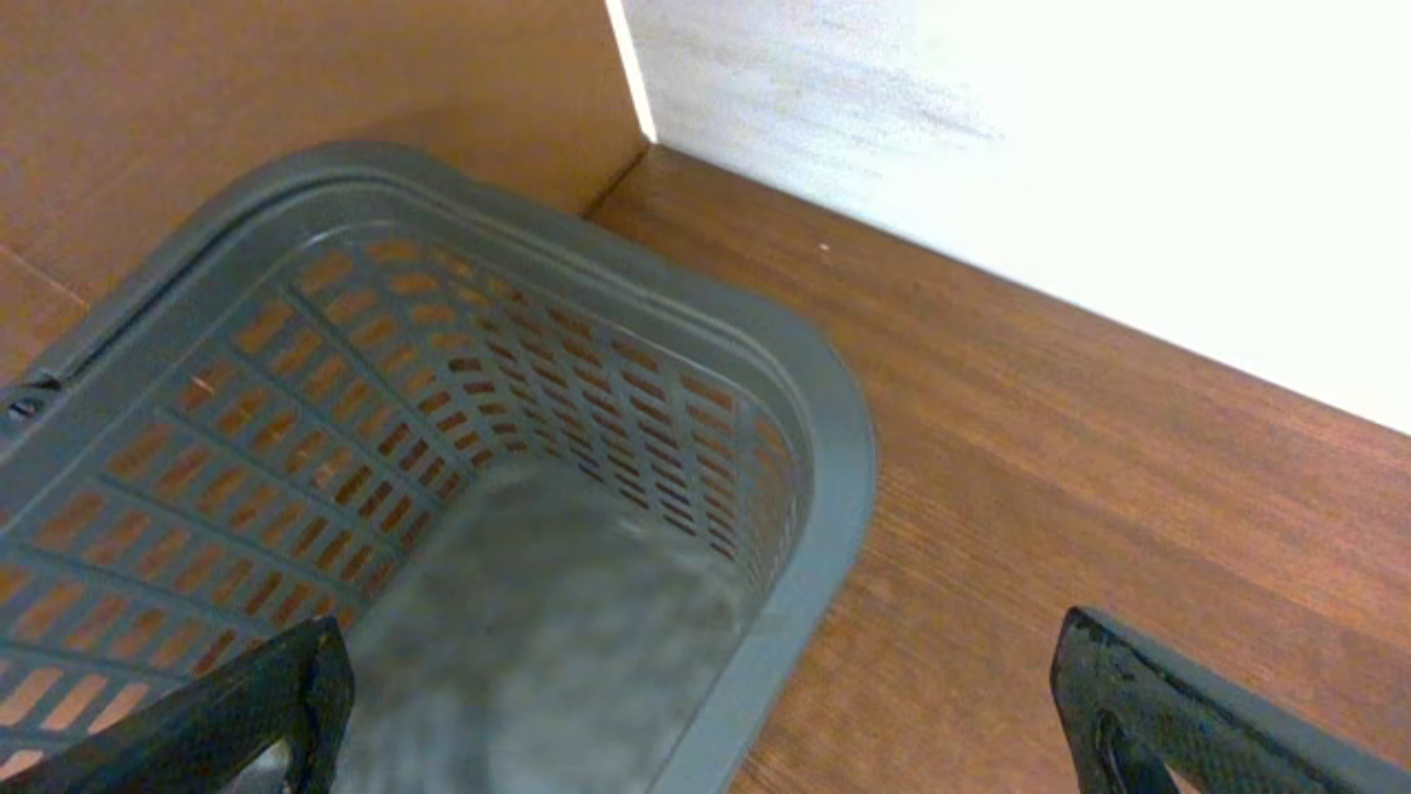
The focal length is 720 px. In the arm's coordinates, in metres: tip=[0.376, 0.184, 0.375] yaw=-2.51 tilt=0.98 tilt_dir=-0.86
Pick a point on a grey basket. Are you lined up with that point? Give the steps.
Grey basket: at (816, 442)
Spot straight below the gripper: (751, 726)
Error right in the image ≈ 0.022 m
Error up in the image ≈ 0.077 m
Image right, in the arm's axes = (cos(yaw), sin(yaw)) = (cos(-2.51), sin(-2.51)) = (-0.807, -0.590)
Image up, in the arm's axes = (-sin(yaw), cos(yaw)) = (0.590, -0.807)
Move = error right × image right + error up × image up = 0.022 × (-0.807, -0.590) + 0.077 × (0.590, -0.807) = (0.028, -0.075) m
New position = tip + move = (0.376, 0.184) + (0.028, -0.075) = (0.404, 0.109) m
Length of the move = √(0.028² + (-0.075)²) = 0.080 m
Lined up (within 0.02 m)? 0.080 ≥ 0.02, so no
